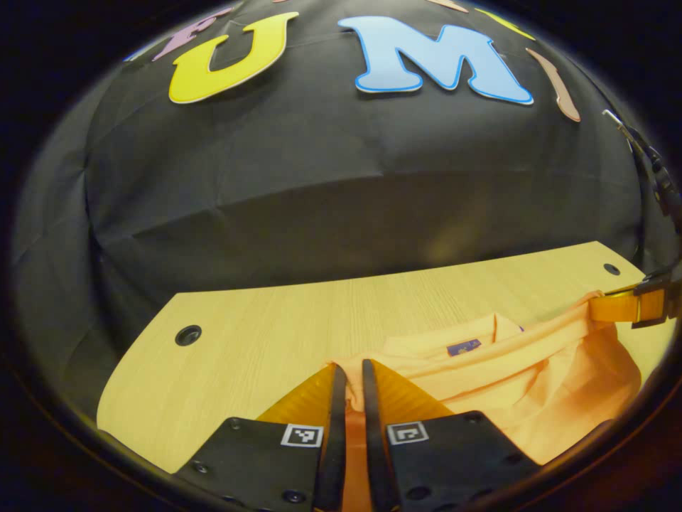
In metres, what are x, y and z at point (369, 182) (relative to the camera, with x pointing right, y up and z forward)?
(0.048, 0.142, 0.365)

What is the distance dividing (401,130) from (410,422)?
0.420 metres

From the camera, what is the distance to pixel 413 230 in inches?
15.58

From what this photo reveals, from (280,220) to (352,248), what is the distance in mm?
146

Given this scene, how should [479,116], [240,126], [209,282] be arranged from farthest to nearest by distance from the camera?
[209,282], [240,126], [479,116]

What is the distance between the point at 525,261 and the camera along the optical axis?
354 millimetres

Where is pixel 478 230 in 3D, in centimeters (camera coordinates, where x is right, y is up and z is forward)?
(26.7, 5.8, 38.3)

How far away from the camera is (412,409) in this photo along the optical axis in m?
0.077

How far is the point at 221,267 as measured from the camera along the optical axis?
462 mm

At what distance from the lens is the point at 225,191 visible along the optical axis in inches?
15.50

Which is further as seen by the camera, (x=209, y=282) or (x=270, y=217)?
(x=209, y=282)

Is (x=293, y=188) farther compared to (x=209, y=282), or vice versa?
(x=209, y=282)

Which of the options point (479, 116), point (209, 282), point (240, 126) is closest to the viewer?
point (479, 116)

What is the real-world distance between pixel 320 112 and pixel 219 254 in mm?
384

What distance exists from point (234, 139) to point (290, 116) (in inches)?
4.86

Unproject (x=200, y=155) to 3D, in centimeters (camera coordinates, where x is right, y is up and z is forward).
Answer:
(-29.9, 24.3, 37.1)

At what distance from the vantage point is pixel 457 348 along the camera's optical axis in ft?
0.737

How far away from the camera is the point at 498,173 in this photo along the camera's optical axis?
1.078 feet

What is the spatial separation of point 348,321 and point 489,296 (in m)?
0.228

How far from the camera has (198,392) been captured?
199mm

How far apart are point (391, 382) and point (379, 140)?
38.3 cm

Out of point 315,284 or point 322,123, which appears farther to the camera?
point 315,284

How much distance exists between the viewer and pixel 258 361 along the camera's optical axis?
0.856ft
